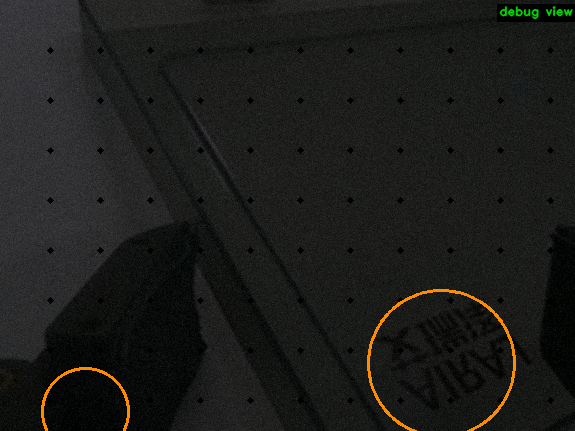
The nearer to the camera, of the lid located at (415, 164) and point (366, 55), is the lid located at (415, 164).
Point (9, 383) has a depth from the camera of 6 cm.
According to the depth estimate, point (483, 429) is 10 cm from the camera.
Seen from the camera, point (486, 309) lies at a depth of 12 cm.
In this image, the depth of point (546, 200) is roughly 15 cm.
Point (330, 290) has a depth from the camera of 11 cm.
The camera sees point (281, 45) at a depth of 15 cm.
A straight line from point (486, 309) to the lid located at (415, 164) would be 4 cm long.
